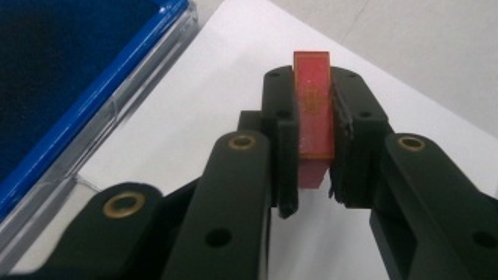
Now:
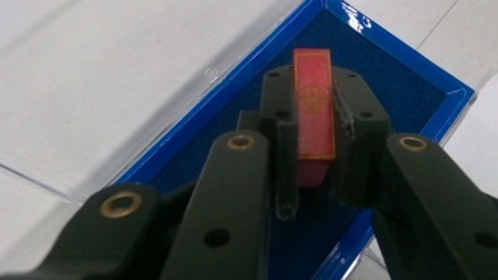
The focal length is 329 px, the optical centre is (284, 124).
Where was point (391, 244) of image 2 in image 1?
on the gripper
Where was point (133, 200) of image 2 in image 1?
on the gripper
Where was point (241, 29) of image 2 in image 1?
out of view
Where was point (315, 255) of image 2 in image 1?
out of view
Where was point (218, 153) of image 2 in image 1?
on the gripper
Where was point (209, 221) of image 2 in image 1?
on the gripper
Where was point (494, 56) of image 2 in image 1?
out of view
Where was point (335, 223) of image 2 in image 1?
[12, 148]
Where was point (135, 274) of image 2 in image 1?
on the gripper
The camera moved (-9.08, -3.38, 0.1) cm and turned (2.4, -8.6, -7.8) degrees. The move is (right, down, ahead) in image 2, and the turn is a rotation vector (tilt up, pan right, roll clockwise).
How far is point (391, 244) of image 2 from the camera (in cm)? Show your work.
Match in image 1: it moves with the camera, so can't triangulate
Depth: about 7.7 cm
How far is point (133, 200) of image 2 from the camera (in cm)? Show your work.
Match in image 1: it moves with the camera, so can't triangulate
Depth: about 6.5 cm
